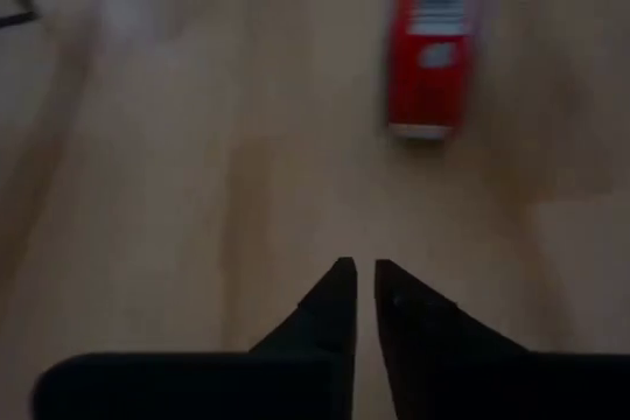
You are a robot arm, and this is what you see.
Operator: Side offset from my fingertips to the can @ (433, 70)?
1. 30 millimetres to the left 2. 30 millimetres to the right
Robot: 2.
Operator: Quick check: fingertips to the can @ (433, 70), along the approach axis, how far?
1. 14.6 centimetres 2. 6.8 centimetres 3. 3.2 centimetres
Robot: 2.
